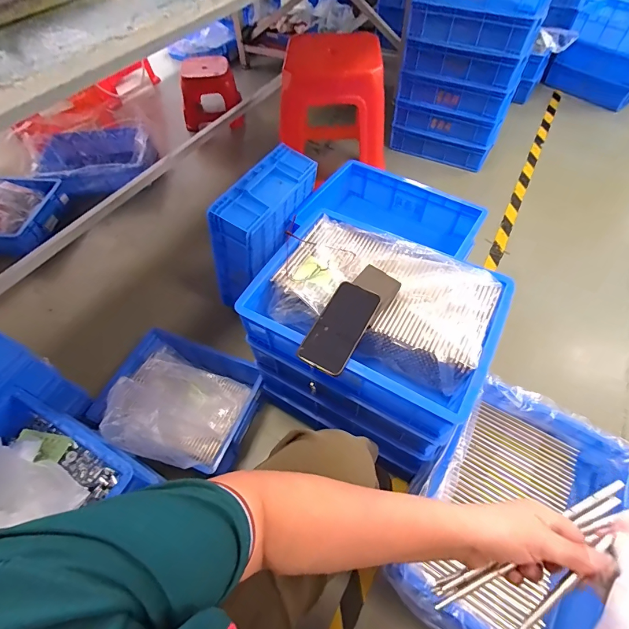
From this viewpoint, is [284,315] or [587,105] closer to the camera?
[284,315]

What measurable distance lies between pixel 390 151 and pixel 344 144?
8.48 inches

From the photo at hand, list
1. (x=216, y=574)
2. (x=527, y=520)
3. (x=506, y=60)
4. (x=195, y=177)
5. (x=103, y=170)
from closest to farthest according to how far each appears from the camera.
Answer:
(x=216, y=574)
(x=527, y=520)
(x=506, y=60)
(x=103, y=170)
(x=195, y=177)

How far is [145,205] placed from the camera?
1352mm

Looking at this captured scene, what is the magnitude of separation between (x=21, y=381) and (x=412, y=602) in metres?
0.77

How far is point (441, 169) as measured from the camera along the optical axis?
1.60 m

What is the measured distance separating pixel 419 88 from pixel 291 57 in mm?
541

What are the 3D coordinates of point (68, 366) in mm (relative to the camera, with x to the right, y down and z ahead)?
(-788, 166, 1161)

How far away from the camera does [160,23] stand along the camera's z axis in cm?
49.9

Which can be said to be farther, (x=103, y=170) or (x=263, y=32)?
(x=263, y=32)

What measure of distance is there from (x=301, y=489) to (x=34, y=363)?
63.8 centimetres

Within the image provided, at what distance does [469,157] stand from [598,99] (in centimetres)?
85.3

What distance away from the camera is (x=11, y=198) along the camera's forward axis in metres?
1.22

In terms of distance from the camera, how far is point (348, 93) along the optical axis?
104.4cm

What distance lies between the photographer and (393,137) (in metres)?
1.51

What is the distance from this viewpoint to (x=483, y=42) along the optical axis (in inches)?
45.72

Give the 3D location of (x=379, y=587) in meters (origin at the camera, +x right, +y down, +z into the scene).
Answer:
(0.127, 0.533, 0.707)

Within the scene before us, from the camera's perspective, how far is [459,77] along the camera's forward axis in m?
1.26

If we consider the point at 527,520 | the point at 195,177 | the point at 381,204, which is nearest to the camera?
the point at 527,520

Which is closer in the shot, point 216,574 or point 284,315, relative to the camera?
point 216,574

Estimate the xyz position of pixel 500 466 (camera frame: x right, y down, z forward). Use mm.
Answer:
(371, 303, 722)

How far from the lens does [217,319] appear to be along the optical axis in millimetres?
1229

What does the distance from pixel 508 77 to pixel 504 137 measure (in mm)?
477
